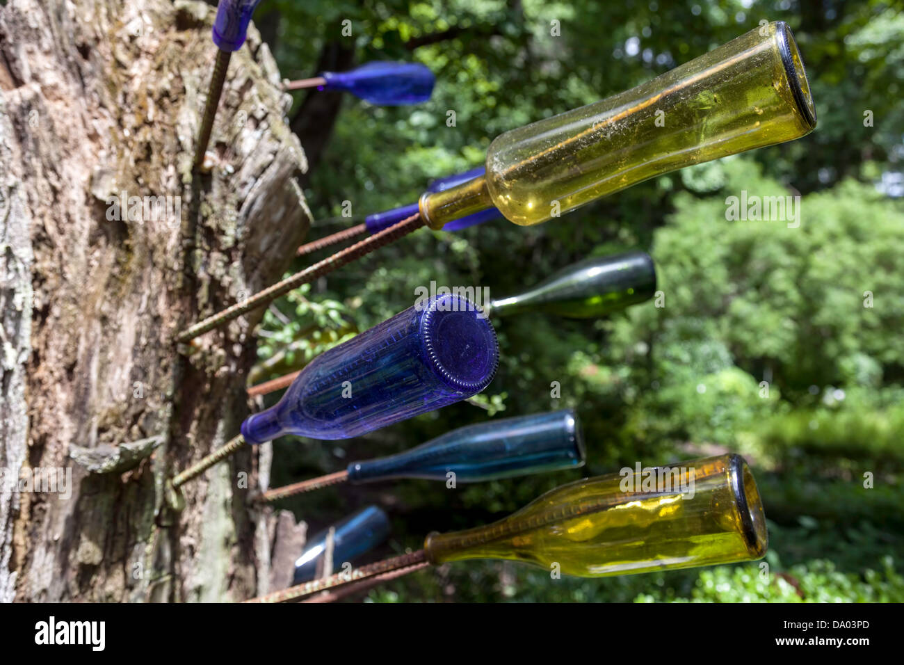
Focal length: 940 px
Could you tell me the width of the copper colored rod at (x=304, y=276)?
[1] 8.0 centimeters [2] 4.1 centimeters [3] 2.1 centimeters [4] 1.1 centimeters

4

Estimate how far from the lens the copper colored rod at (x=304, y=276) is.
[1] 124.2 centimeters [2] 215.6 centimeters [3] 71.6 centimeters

3

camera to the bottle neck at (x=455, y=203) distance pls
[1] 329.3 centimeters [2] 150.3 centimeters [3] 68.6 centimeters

3

